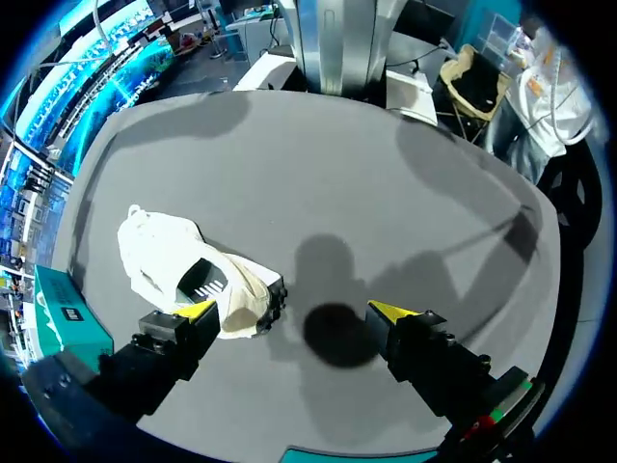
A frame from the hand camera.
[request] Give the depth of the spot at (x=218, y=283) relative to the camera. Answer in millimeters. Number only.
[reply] 221
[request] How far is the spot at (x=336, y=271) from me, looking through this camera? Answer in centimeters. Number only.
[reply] 25
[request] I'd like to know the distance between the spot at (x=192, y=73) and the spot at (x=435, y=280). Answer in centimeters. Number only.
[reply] 297
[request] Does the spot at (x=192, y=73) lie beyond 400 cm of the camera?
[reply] no
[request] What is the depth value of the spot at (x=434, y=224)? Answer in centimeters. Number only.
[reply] 25
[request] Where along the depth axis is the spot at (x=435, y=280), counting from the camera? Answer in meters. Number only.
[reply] 0.23
